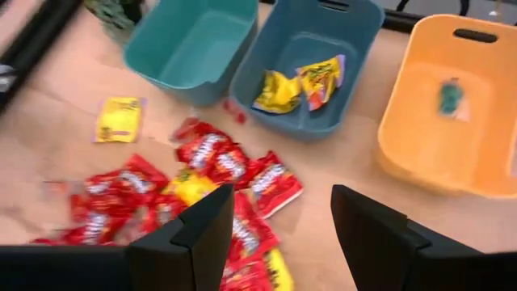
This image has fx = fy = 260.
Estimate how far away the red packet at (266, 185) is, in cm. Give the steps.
Physical size: about 5.9 cm
Edge pixels: (252, 196), (288, 170)
Size in the image = sqrt((288 - 252)^2 + (196 - 170)^2) = 44 px
Depth = focal length * physical size / size in the image = 260 * 5.9 / 44 = 34.9 cm
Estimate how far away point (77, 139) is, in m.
0.433
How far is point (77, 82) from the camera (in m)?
0.473
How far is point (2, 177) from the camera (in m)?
0.432
